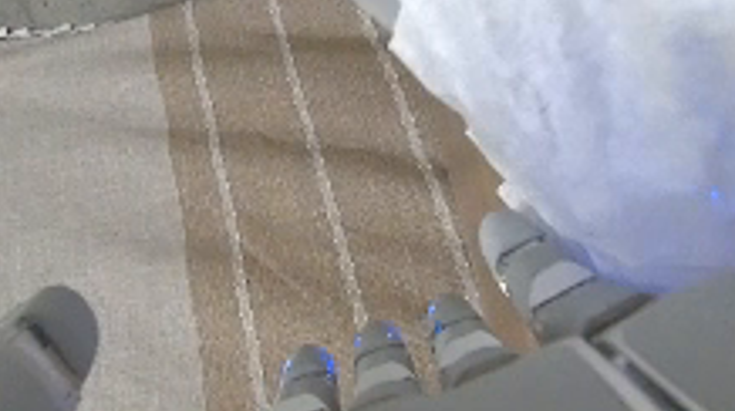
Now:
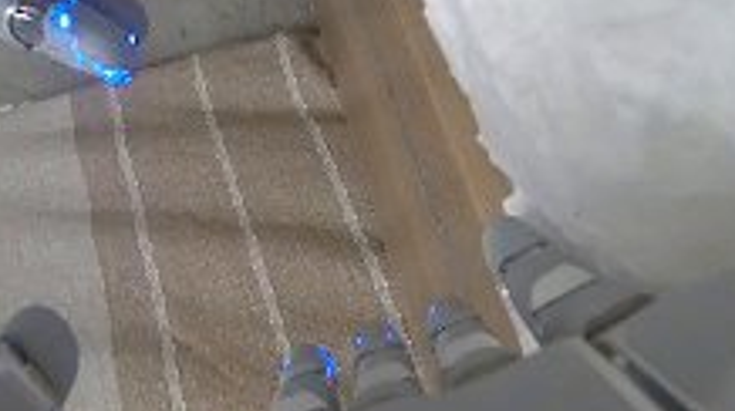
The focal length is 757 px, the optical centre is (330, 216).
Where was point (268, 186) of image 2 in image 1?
[336, 111]
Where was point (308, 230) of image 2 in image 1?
[373, 155]
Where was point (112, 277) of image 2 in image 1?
[187, 191]
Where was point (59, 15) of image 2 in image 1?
moved
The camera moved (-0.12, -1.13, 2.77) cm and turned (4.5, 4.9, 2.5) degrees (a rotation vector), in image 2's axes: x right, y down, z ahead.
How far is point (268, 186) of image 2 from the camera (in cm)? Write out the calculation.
In image 1: (336, 111)
Lens distortion: small, but non-square pixels can throw off triangulation
Depth by eye: about 85.8 cm
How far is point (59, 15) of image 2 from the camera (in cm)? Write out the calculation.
In image 1: it moved, so can't triangulate
Depth by eye: about 20.1 cm
